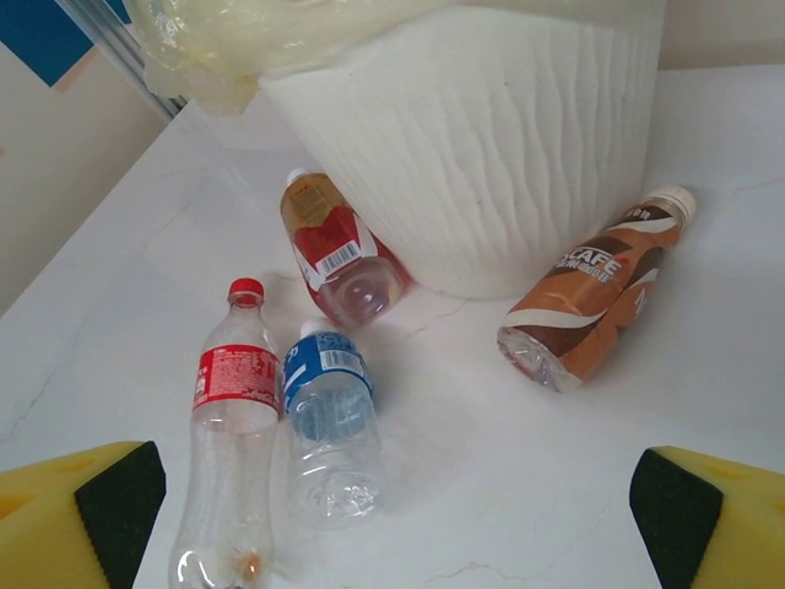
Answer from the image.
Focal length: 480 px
Measure longest side of the blue-labelled bottle @ (336, 475). Reply in plain English.
Answer: around 14.6 cm
Camera-wise, the blue-labelled bottle @ (336, 475) or the red-labelled bottle @ (356, 279), which is closer? Reply in plain English.
Answer: Closer: the blue-labelled bottle
Give me the width of the blue-labelled bottle @ (336, 475), please. Reply in plain English.
Answer: 5.7 cm wide.
How wide must the gripper open to fit around the brown bottle @ (557, 336)? Reply in plain English.
Answer: My estimate is 5.4 cm.
Checking: how far is the brown bottle @ (557, 336) from my camera right now? Reply in plain English.
Answer: Estimated at 26.7 cm.
